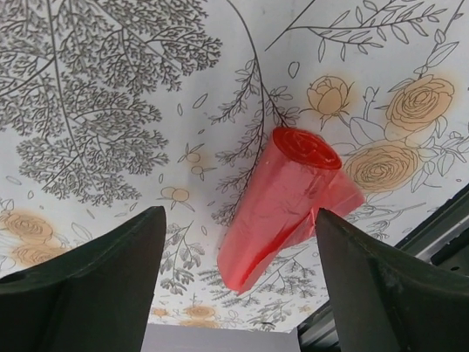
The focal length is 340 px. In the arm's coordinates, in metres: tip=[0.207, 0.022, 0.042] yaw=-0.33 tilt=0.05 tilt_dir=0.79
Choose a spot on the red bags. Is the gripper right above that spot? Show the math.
Red bags: pixel (277, 206)
Where the gripper would land: (240, 166)
Offset right in the image ~ 0.017 m
Offset up in the image ~ -0.003 m
Image right, in the arm's axes = (cos(yaw), sin(yaw)) = (cos(-0.33), sin(-0.33)) = (0.946, -0.324)
Image up, in the arm's axes = (-sin(yaw), cos(yaw)) = (0.324, 0.946)
Move = offset right * image right + offset up * image up = 0.017 * (0.946, -0.324) + (-0.003) * (0.324, 0.946) = (0.015, -0.008) m
New position = tip + move = (0.207, 0.022) + (0.015, -0.008) = (0.222, 0.014) m
Length of the move = sqrt(0.015**2 + (-0.008)**2) = 0.017 m
Lined up (within 0.02 m)? 0.017 < 0.02, so yes
